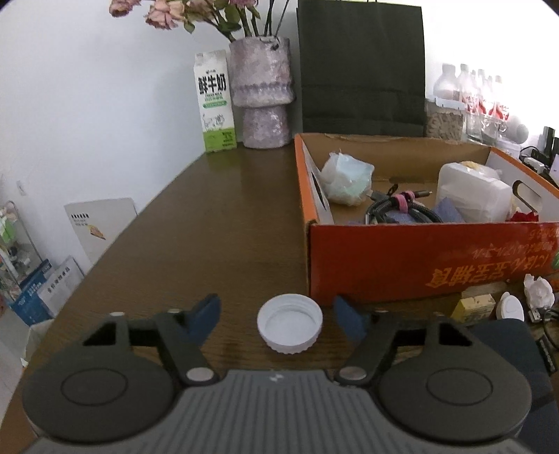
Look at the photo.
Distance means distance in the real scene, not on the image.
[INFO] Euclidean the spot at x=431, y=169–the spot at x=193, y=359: 39.3 centimetres
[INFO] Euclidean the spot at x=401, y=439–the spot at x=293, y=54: 60.6 centimetres
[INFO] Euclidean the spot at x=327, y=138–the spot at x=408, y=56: 28.9 centimetres
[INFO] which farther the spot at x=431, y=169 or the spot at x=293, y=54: the spot at x=293, y=54
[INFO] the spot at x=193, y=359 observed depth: 6.6 centimetres
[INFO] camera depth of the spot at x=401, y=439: 3.4 centimetres
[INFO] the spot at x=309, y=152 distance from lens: 33.6 centimetres
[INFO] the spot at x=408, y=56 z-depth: 37.1 centimetres
